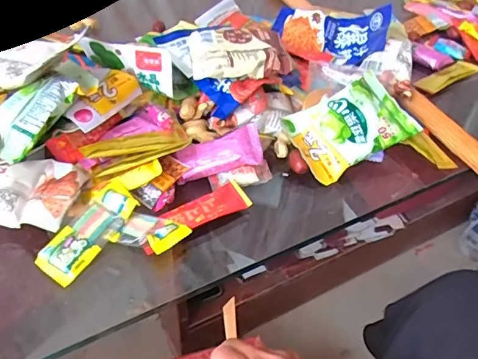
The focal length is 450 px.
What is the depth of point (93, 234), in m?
0.392
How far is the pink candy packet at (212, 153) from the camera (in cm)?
45.4
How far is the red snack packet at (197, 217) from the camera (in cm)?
41.7
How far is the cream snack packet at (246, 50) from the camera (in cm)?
50.5
